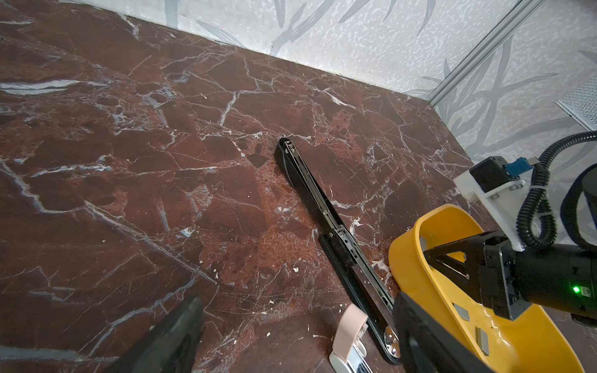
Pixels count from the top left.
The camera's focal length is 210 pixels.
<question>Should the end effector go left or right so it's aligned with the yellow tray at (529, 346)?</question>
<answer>Right.</answer>
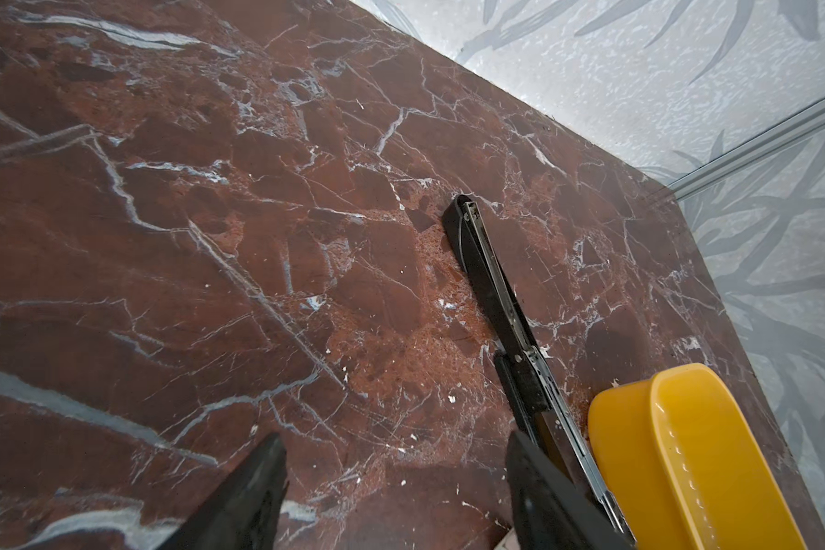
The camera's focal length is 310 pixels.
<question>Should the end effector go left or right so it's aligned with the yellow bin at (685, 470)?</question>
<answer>Right.</answer>
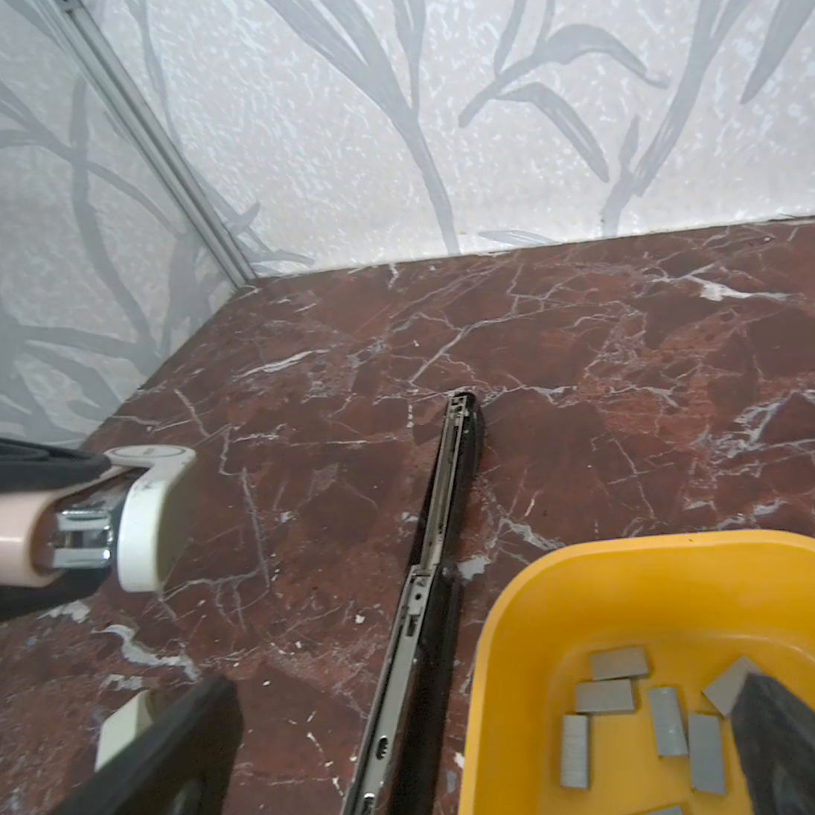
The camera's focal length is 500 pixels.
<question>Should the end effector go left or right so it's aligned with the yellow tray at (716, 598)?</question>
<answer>Right.</answer>
